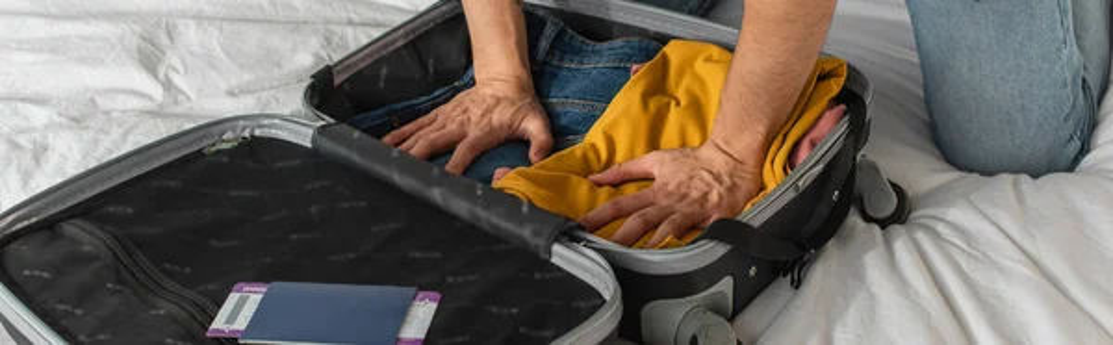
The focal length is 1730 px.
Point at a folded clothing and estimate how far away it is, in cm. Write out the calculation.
Pixel: (665, 125)
Edge pixels: (498, 188), (843, 62)
Size in pixels = √((843 − 498)² + (188 − 62)²) = 367 px
Real size ≈ 36.0 cm
Depth = focal length × real size / size in pixels = 1730 × 36.0 / 367 = 169.7 cm
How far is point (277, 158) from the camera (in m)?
1.67
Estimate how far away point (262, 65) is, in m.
1.94
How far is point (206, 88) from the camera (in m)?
1.90
